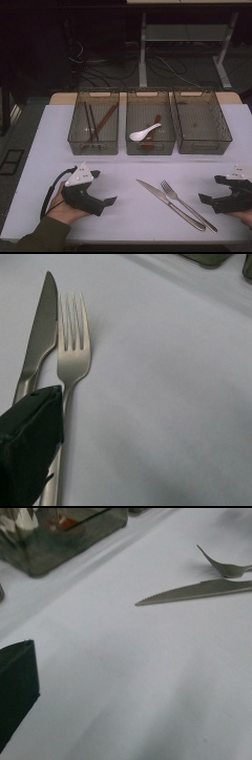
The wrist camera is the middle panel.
[request] the depth at the fork @ (72, 356)? Tell me briefly.
[reply] Along the camera's viewing axis, the fork @ (72, 356) is 18.2 cm out.
[request] the depth at the knife @ (41, 338)? Tell me briefly.
[reply] Along the camera's viewing axis, the knife @ (41, 338) is 19.5 cm out.
[request] the depth at point (124, 412)? Tell me briefly.
[reply] Along the camera's viewing axis, point (124, 412) is 15.4 cm out.
[request] the depth at point (183, 363)? Tell me briefly.
[reply] Along the camera's viewing axis, point (183, 363) is 16.6 cm out.
[request] the depth at point (19, 296)? Tell me briefly.
[reply] Along the camera's viewing axis, point (19, 296) is 23.1 cm out.
[request] the depth at point (81, 258)? Tell me briefly.
[reply] Along the camera's viewing axis, point (81, 258) is 25.0 cm out.
